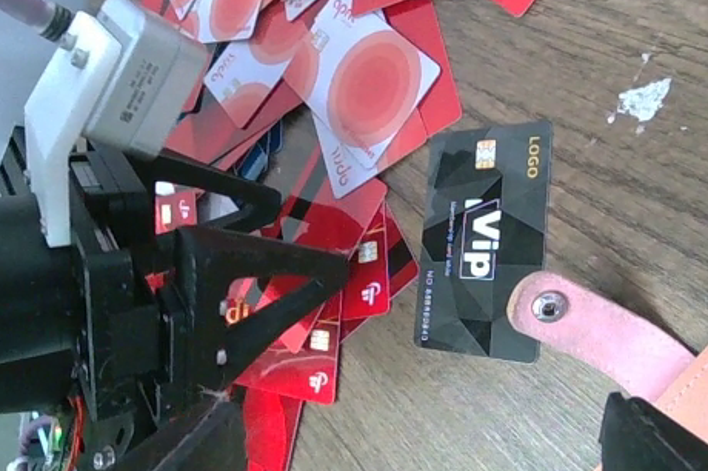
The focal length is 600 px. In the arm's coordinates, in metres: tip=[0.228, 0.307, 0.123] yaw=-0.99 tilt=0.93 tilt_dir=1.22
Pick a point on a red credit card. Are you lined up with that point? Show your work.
Red credit card: pixel (365, 293)
Where the gripper would land if lowered straight down: (649, 408)
Offset right in the image ≈ -0.114 m
Offset up in the image ≈ 0.044 m
Image right, in the arm's axes = (cos(yaw), sin(yaw)) = (cos(-0.99), sin(-0.99)) = (0.549, -0.836)
Image up, in the arm's axes = (-sin(yaw), cos(yaw)) = (0.836, 0.549)
Move = offset right × image right + offset up × image up = -0.114 × (0.549, -0.836) + 0.044 × (0.836, 0.549) = (-0.026, 0.119) m
New position = tip + move = (0.228, 0.307) + (-0.026, 0.119) = (0.202, 0.426) m
Length of the move = √((-0.026)² + 0.119²) = 0.122 m
Lined up (within 0.02 m)? 0.122 ≥ 0.02, so no
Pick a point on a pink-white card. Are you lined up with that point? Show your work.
Pink-white card: pixel (356, 71)
Where the gripper would land if lowered straight down: (649, 408)
Offset right in the image ≈ -0.117 m
Offset up in the image ≈ 0.145 m
Image right, in the arm's axes = (cos(yaw), sin(yaw)) = (cos(-0.99), sin(-0.99)) = (0.549, -0.836)
Image up, in the arm's axes = (-sin(yaw), cos(yaw)) = (0.836, 0.549)
Move = offset right × image right + offset up × image up = -0.117 × (0.549, -0.836) + 0.145 × (0.836, 0.549) = (0.057, 0.177) m
New position = tip + move = (0.228, 0.307) + (0.057, 0.177) = (0.285, 0.484) m
Length of the move = √(0.057² + 0.177²) = 0.186 m
Lined up (within 0.02 m)? 0.186 ≥ 0.02, so no
